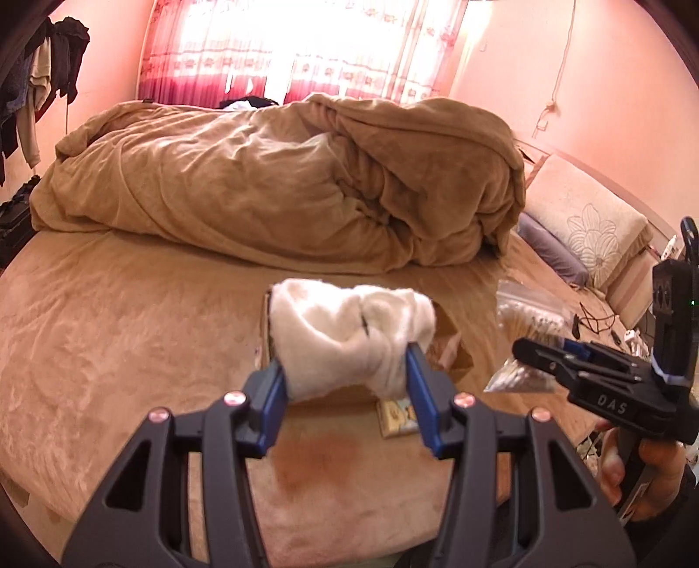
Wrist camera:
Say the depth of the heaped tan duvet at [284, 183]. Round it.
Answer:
39 centimeters
